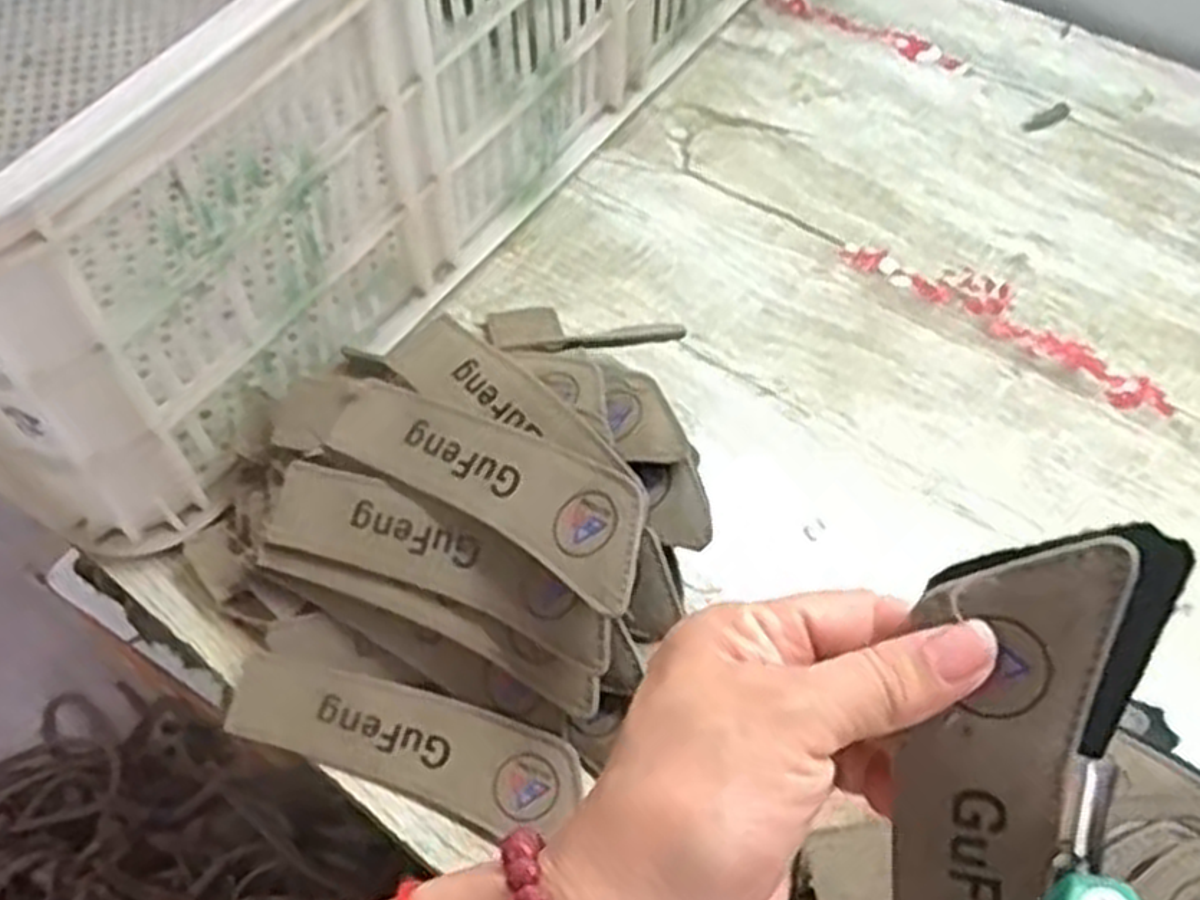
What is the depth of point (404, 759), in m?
0.431
